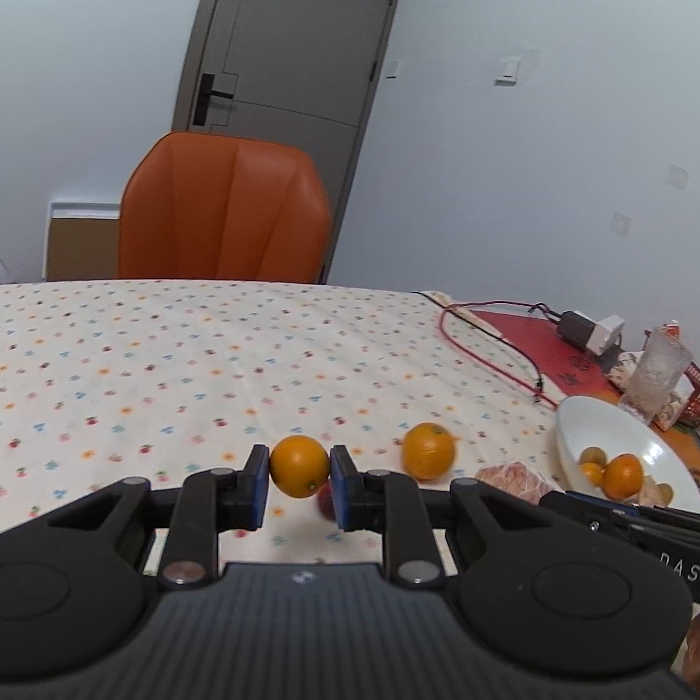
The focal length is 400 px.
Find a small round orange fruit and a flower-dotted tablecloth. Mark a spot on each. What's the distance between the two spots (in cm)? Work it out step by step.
Small round orange fruit: pixel (299, 466), depth ≈ 13.7 cm
Flower-dotted tablecloth: pixel (92, 366), depth ≈ 28.9 cm
Gap across the image ≈ 16.9 cm
Depth gap = 28.9 - 13.7 = 15.2 cm
Straight-line distance = sqrt(gap across the image^2 + depth gap^2) = sqrt(16.9^2 + 15.2^2) = 22.7 cm
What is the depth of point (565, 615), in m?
0.041
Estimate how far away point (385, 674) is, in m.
0.038
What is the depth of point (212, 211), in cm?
90.0
